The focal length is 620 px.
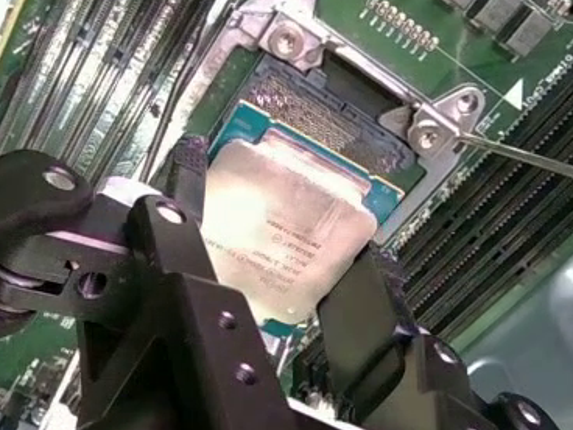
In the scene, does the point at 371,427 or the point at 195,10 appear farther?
the point at 195,10

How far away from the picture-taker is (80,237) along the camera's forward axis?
0.321 ft

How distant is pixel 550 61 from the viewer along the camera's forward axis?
171 mm

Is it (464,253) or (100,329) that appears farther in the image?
(464,253)

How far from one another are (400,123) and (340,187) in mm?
39

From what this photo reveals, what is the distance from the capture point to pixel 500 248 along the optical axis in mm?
194

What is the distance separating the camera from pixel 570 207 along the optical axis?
0.620 feet

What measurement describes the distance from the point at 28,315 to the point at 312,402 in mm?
132

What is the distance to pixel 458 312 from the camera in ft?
0.682

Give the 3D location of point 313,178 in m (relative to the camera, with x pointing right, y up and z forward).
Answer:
(0.006, 0.008, 0.142)

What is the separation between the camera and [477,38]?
16.6 centimetres

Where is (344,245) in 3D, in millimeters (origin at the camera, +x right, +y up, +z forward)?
(14, -7, 151)

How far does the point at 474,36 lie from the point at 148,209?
0.103 meters

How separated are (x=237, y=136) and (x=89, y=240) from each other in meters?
0.050

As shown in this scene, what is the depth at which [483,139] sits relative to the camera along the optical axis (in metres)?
0.164

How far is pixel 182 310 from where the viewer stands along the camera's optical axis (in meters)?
0.082

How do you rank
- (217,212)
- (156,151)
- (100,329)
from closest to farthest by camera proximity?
(100,329), (217,212), (156,151)

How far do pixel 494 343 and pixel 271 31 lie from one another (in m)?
0.126

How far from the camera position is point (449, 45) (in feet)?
0.547

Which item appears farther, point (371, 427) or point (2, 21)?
point (2, 21)

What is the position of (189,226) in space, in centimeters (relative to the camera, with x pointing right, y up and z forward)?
(-1.7, -0.2, 10.9)

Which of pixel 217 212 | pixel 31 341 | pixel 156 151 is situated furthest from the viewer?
pixel 31 341

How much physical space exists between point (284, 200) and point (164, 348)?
0.065 meters
